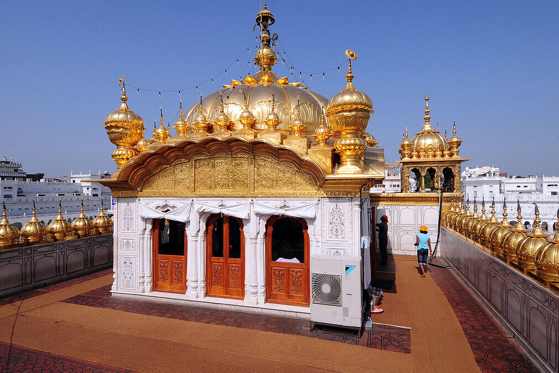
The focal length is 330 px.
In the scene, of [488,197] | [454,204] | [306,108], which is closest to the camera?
[306,108]

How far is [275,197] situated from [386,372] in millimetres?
4180

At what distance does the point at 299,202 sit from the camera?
774 centimetres

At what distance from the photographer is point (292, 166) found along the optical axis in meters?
7.85

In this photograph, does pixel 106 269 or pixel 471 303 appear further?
pixel 106 269

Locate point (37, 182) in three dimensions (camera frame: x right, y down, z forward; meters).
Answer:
(-27.39, -0.52, 36.95)

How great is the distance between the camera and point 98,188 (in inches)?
1856

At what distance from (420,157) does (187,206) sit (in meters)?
13.3

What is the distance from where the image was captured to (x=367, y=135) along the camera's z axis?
11.2m

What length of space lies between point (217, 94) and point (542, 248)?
1017 cm

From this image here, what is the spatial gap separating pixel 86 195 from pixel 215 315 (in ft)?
125

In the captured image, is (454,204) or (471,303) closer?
(471,303)

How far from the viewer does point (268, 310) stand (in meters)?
7.86

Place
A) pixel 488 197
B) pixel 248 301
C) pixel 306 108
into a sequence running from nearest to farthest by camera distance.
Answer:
pixel 248 301
pixel 306 108
pixel 488 197

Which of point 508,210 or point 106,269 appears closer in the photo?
point 106,269

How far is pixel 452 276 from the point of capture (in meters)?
11.3

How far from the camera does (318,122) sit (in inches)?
436

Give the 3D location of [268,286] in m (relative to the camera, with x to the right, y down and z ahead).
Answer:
(-0.27, 2.47, 8.12)

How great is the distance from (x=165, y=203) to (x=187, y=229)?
944mm

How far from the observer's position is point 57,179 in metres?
57.3

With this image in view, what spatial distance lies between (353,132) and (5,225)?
10177mm

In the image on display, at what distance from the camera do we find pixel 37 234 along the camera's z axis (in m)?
10.3

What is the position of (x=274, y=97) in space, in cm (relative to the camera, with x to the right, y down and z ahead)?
(-16, -272, 998)
